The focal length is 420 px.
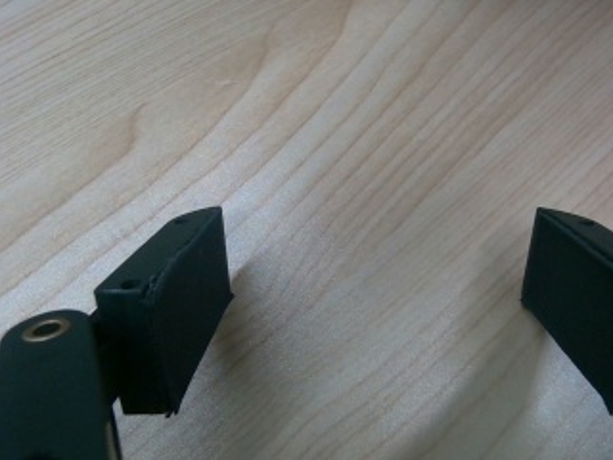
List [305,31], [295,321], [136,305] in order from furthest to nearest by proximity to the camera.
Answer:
[305,31], [295,321], [136,305]

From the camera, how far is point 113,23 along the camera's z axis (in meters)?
0.154

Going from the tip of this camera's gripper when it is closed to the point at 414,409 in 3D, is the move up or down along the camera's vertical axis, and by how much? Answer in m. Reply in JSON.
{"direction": "down", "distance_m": 0.032}

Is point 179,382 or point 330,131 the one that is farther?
point 330,131

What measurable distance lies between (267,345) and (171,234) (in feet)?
0.116

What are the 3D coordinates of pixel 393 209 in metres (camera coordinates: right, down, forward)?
(0.024, -0.005, 0.112)

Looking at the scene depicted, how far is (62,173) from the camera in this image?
0.126 m

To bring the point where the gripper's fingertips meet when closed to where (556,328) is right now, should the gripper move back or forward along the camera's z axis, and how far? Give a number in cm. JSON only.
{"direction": "back", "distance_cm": 3.6}

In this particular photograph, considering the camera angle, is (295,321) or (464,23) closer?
(295,321)

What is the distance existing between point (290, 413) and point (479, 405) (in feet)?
0.138

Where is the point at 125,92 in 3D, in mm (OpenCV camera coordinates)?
(-58, -44, 138)

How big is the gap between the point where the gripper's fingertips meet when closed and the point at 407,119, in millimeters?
45

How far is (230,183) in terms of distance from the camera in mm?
120

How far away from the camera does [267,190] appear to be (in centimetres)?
11.8

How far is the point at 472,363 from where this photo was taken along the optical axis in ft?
0.306

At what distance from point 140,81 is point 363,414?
122 millimetres

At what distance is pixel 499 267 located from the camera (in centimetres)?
10.3

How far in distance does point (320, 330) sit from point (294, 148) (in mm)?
54

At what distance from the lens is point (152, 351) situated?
67 mm

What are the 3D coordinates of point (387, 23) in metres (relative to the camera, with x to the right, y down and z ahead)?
(0.029, -0.073, 0.145)

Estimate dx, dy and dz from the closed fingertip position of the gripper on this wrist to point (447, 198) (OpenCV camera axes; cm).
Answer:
(2.0, -1.6, 0.0)

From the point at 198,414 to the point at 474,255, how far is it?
7.6cm

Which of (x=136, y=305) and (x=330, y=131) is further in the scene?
(x=330, y=131)

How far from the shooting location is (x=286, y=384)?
0.095 meters

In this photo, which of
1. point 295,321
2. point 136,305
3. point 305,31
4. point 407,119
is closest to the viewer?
point 136,305

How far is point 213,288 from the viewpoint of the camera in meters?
0.086

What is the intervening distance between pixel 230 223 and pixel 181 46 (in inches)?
2.85
